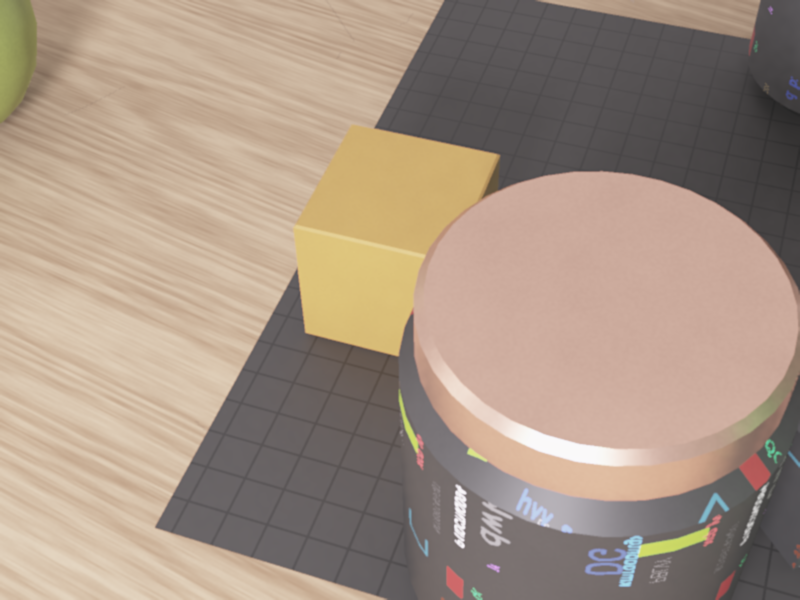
**Question:** The surface at x=562, y=241 or the cube at x=380, y=230: which one is nearer the camera?
**Answer:** The surface at x=562, y=241

**Question:** What is the distance between the jar at x=594, y=394 and the cube at x=380, y=230, measured point to point? A rough figure will do.
**Answer:** 113 mm

**Question:** Assess if the surface at x=173, y=564 is at a larger distance from the camera than the jar at x=594, y=394. Return a boolean.
**Answer:** True

**Question:** Which is nearer to the camera, would you say: the surface at x=621, y=584 or the surface at x=253, y=549?
**Answer:** The surface at x=621, y=584

**Question:** Tell me which of the surface at x=749, y=76 and the surface at x=498, y=312 sits nearer to the lens.
**Answer:** The surface at x=498, y=312

**Question:** So is the surface at x=682, y=227 further from the camera than 100 mm, would you say? Return a boolean.
**Answer:** True

